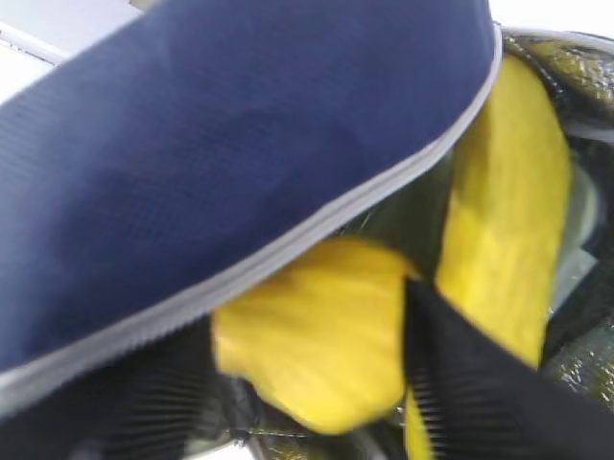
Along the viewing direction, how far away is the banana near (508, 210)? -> 162 millimetres
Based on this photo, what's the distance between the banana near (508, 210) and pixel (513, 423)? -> 107 millimetres
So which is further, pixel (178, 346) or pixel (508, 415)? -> pixel (178, 346)
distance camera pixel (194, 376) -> 112 millimetres
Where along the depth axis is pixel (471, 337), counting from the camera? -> 88 millimetres
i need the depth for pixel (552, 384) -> 74 millimetres
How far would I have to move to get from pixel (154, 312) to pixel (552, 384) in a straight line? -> 64 millimetres
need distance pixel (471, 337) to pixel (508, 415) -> 20 millimetres
